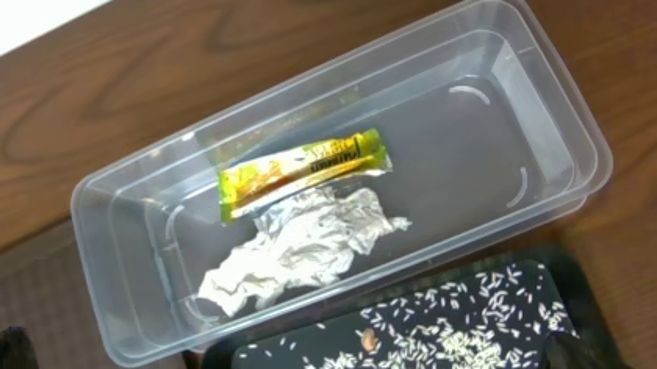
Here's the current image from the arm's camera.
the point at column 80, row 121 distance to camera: 47 centimetres
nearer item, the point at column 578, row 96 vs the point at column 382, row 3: the point at column 578, row 96
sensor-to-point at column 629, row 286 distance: 36 centimetres
